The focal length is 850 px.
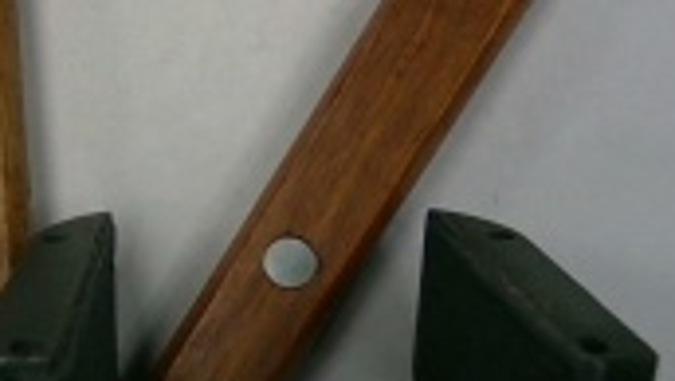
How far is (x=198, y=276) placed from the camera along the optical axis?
0.108 meters

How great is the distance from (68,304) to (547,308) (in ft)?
0.136

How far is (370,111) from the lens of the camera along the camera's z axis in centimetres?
10.4

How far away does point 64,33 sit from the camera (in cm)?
11.0

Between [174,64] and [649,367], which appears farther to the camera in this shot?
[174,64]

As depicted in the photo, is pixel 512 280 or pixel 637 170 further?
pixel 637 170

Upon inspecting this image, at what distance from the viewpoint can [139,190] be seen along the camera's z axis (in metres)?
0.108

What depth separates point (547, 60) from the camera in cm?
12.0

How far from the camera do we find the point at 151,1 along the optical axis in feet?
0.368

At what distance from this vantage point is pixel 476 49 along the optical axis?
4.21 inches

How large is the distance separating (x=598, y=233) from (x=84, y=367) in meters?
0.072

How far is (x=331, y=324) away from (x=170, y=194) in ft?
0.087

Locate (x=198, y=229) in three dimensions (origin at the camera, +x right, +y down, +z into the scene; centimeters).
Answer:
(-1.8, 0.5, 10.9)

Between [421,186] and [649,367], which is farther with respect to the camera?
[421,186]

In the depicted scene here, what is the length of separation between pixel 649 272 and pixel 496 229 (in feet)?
0.114

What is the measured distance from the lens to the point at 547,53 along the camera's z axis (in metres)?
0.120

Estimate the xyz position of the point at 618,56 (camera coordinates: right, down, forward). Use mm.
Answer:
(36, -18, 121)

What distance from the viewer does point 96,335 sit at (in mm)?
79

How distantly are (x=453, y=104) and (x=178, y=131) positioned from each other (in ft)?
0.114

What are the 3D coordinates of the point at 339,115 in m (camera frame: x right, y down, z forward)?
(0.000, -0.009, 0.104)

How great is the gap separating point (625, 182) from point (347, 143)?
0.040 metres
